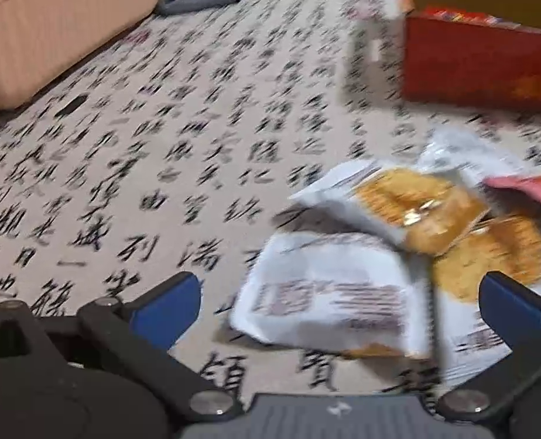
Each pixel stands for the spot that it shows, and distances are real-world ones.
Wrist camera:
Euclidean the spot at pixel (117,210)–the spot at pixel (62,18):
9.4 inches
the spot at pixel (141,258) camera depth:
8.4 inches
less depth (the spot at pixel (40,386) vs the spot at pixel (117,210)):
the spot at pixel (40,386)
depth at the spot at pixel (62,18):
13.8 inches
real distance the spot at pixel (479,44) to the spot at pixel (141,258):
10.1 inches
